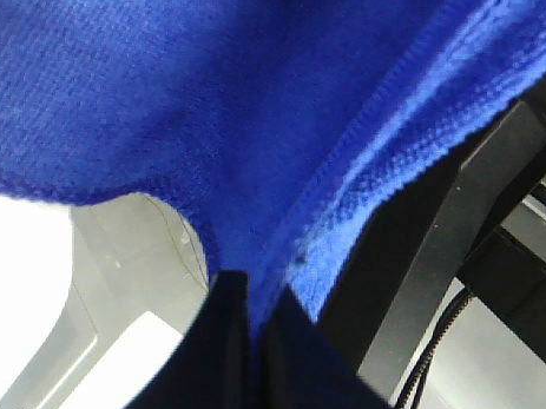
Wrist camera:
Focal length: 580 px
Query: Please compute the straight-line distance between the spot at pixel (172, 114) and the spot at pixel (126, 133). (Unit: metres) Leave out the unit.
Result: 0.011
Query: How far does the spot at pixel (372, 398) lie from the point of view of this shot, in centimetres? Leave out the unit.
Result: 7.6
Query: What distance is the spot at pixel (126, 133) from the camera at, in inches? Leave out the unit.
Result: 4.6
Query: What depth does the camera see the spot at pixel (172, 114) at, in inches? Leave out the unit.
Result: 4.8
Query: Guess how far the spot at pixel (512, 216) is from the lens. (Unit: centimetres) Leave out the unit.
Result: 38.8
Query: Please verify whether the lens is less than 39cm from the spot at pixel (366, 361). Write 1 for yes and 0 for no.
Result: 1
